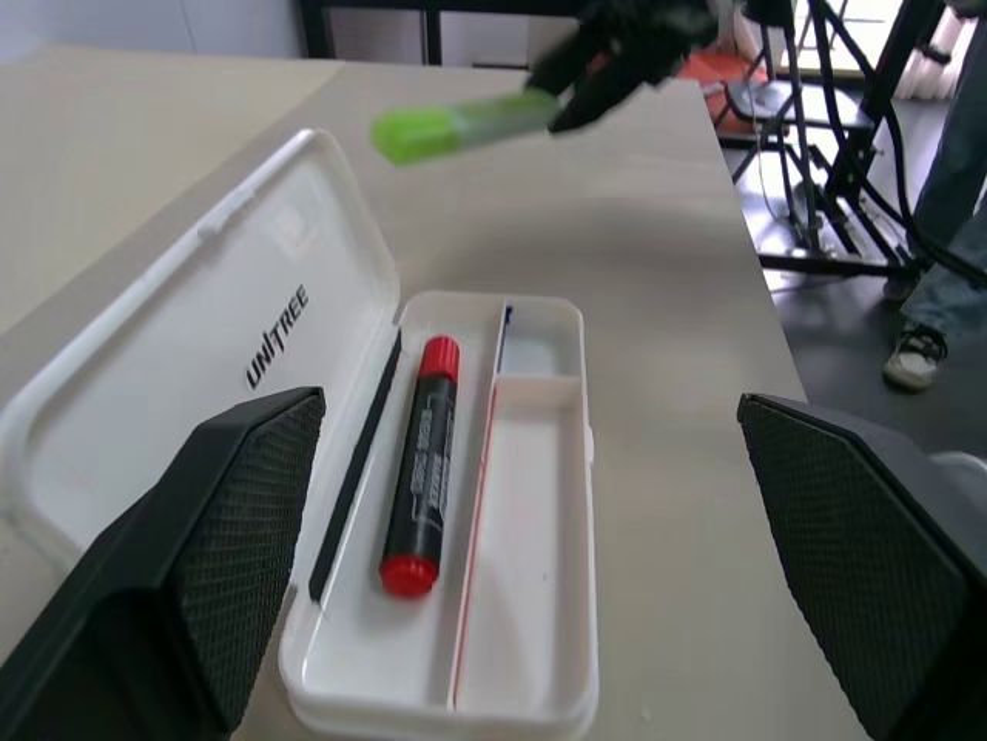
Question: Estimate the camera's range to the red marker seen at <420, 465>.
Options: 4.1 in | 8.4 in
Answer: 8.4 in

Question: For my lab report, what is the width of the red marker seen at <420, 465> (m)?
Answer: 0.017 m

